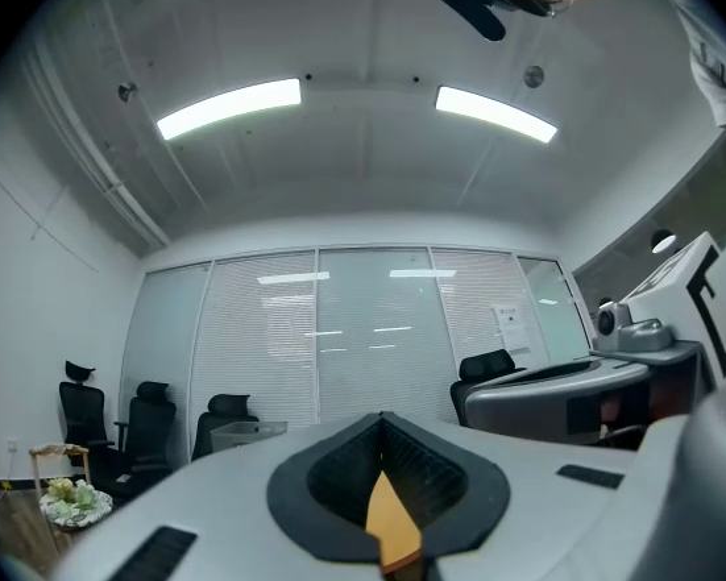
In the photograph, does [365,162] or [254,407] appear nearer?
[254,407]

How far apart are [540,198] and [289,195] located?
3.70 m

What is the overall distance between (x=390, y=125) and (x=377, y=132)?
160 mm

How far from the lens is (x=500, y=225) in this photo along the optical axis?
2137mm

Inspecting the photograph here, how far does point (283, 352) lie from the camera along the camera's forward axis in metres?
1.40

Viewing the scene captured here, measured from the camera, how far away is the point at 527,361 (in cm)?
136.7

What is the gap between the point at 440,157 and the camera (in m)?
2.13

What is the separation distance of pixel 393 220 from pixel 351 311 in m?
1.10

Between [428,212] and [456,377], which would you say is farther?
[428,212]

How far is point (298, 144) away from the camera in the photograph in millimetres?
2014

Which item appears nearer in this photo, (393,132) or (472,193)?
(393,132)

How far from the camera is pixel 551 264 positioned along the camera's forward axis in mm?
2001

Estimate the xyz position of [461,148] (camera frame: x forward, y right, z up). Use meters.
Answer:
(1.998, 1.153, 1.753)

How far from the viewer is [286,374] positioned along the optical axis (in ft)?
4.33

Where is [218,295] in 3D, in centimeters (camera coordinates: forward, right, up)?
(159.5, -130.7, -2.4)

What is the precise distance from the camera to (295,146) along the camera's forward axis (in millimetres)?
2032

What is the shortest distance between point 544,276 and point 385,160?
239.8 centimetres

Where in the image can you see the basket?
(249,432)
